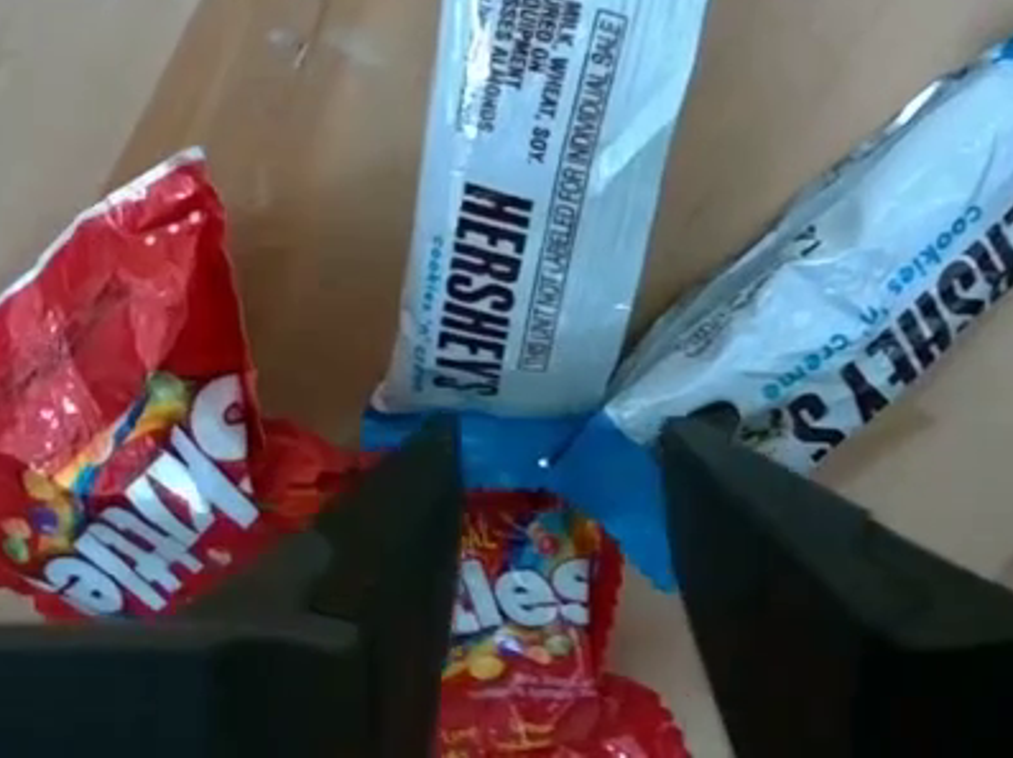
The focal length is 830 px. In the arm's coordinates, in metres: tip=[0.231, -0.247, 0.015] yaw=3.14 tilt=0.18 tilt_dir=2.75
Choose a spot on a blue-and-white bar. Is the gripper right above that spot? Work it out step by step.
Blue-and-white bar: at (544, 144)
Where the gripper would land: (561, 442)
Gap right in the image ≈ -0.002 m
Gap up in the image ≈ 0.041 m
Image right, in the arm's axes = (cos(yaw), sin(yaw)) = (cos(3.14), sin(3.14)) = (-1.000, 0.002)
Image up, in the arm's axes = (-sin(yaw), cos(yaw)) = (-0.002, -1.000)
Move = gap right × image right + gap up × image up = -0.002 × (-1.000, 0.002) + 0.041 × (-0.002, -1.000) = (0.002, -0.041) m
New position = tip + move = (0.231, -0.247) + (0.002, -0.041) = (0.233, -0.288) m
Length of the move = √(0.002² + (-0.041)²) = 0.041 m
Lined up (within 0.02 m)? 0.041 ≥ 0.02, so no
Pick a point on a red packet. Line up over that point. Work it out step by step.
Red packet: at (521, 603)
Where the gripper would land: (561, 442)
Gap right in the image ≈ -0.004 m
Gap up in the image ≈ -0.030 m
Image right, in the arm's axes = (cos(yaw), sin(yaw)) = (cos(3.14), sin(3.14)) = (-1.000, 0.002)
Image up, in the arm's axes = (-sin(yaw), cos(yaw)) = (-0.002, -1.000)
Move = gap right × image right + gap up × image up = -0.004 × (-1.000, 0.002) + (-0.030) × (-0.002, -1.000) = (0.004, 0.030) m
New position = tip + move = (0.231, -0.247) + (0.004, 0.030) = (0.235, -0.217) m
Length of the move = √(0.004² + 0.030²) = 0.030 m
Already lined up (within 0.02 m)? 0.030 ≥ 0.02, so no
